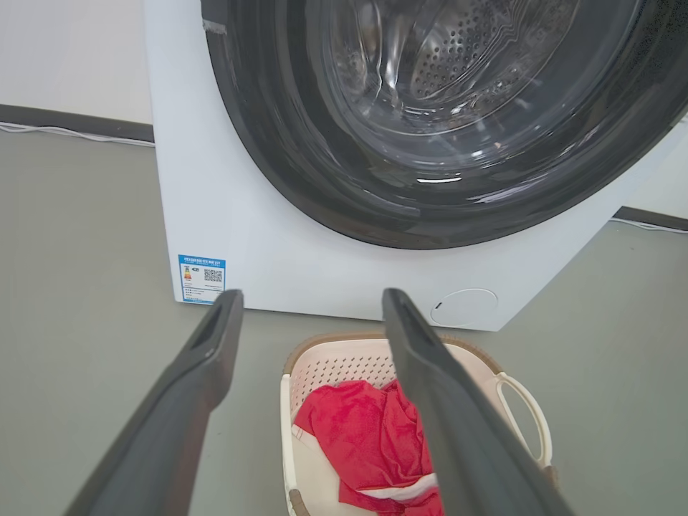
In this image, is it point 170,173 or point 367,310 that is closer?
point 170,173

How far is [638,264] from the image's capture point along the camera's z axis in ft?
3.305

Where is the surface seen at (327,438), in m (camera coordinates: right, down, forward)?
(-0.023, 0.246, 0.479)

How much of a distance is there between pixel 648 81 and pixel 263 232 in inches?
17.81

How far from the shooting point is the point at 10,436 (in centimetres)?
39.7

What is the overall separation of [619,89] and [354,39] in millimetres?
277

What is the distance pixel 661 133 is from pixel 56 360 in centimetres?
81.6

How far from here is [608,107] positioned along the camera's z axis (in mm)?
374

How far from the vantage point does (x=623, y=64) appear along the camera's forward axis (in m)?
0.349

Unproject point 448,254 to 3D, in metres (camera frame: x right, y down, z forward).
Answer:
(0.152, -0.005, 0.527)

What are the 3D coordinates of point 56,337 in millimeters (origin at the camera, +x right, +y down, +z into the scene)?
(-440, 122, 496)

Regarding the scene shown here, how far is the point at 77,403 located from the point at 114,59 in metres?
0.816

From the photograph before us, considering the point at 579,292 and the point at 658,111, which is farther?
the point at 579,292

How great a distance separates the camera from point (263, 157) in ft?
1.193

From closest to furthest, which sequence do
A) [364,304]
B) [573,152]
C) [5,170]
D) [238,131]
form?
[238,131] → [573,152] → [364,304] → [5,170]

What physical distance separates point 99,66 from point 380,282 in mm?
897

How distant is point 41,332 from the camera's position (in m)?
0.495

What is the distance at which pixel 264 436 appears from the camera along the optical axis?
0.479m

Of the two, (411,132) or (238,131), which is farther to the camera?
(411,132)

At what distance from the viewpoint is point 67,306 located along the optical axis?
0.533 metres

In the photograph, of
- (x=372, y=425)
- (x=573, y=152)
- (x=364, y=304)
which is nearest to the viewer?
(x=573, y=152)

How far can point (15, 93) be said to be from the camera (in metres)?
0.834

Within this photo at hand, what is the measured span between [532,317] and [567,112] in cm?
49.5
